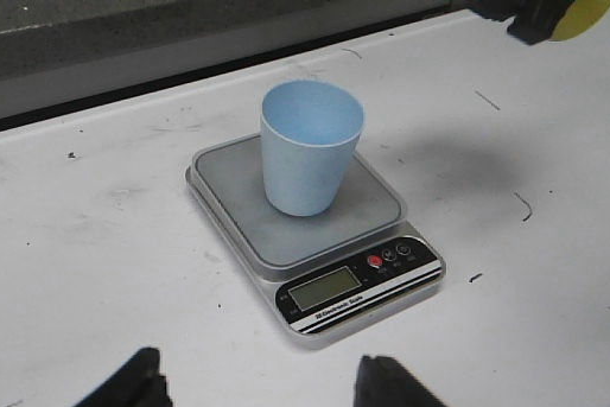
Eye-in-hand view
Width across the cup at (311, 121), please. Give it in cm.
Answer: 6.6cm wide.
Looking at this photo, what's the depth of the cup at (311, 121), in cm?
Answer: 45.3cm, roughly.
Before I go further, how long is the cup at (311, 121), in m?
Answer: It measures roughly 0.100m.
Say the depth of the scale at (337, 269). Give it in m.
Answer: Somewhere near 0.447m.
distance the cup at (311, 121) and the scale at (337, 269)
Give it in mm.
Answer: About 117mm.
